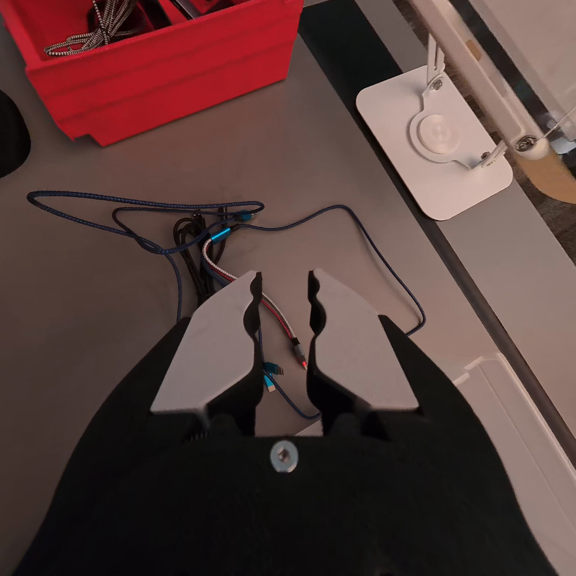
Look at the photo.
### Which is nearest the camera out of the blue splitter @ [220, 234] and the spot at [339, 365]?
spot at [339, 365]

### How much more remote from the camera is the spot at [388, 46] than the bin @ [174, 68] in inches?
4.9

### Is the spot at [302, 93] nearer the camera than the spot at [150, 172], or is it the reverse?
spot at [150, 172]

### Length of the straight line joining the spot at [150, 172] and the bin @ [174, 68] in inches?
4.4

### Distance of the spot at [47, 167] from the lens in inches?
11.3

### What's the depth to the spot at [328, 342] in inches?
3.3

